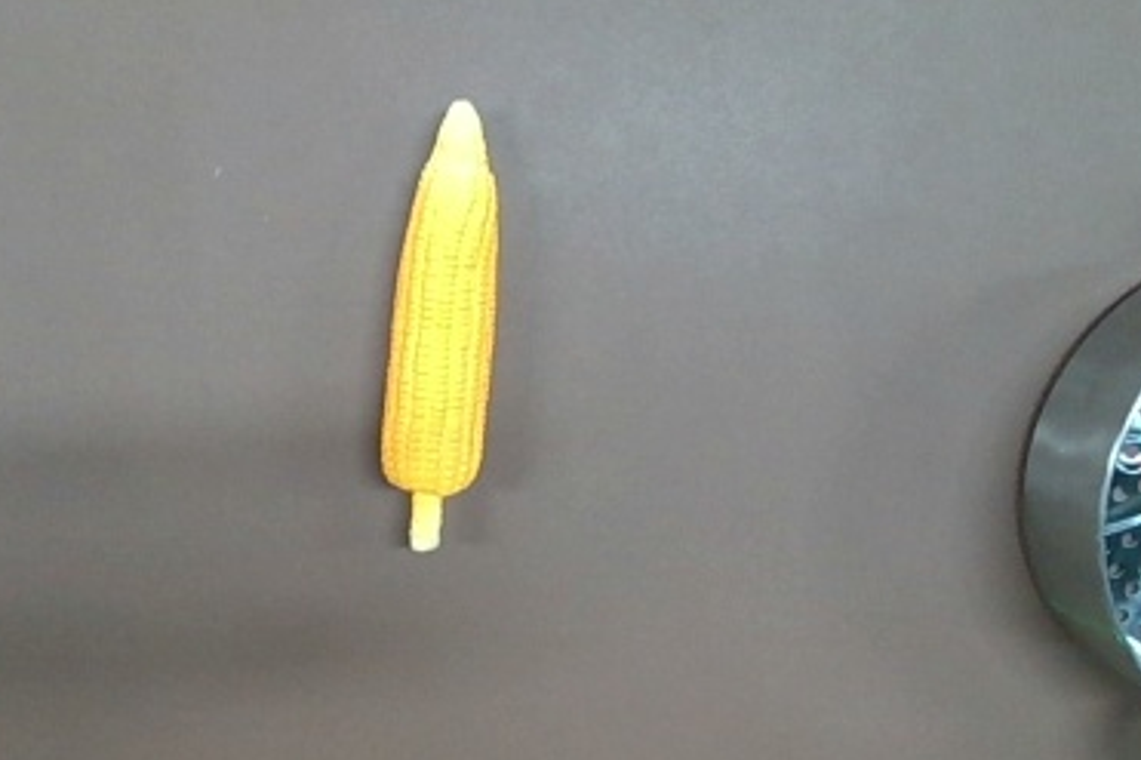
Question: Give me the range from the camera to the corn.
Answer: 55.0 cm.

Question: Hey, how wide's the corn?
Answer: 4.9 cm.

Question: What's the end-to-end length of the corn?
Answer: 21.5 cm.

